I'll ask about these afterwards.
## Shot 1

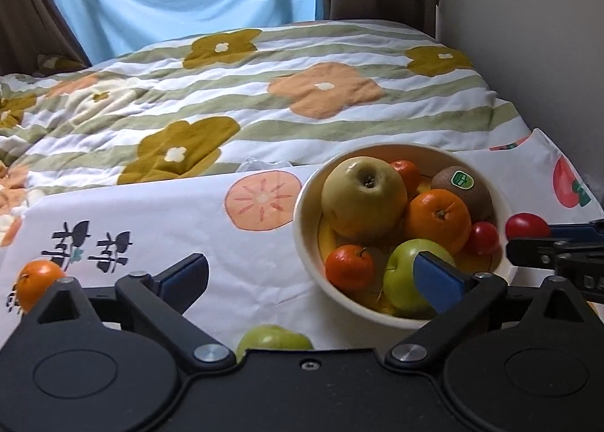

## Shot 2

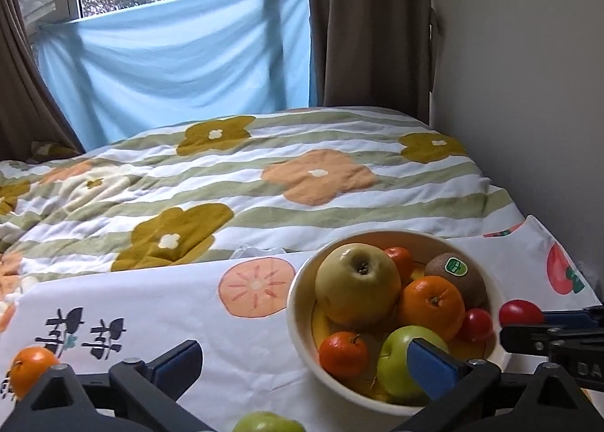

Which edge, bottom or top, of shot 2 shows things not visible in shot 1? top
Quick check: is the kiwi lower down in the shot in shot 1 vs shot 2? no
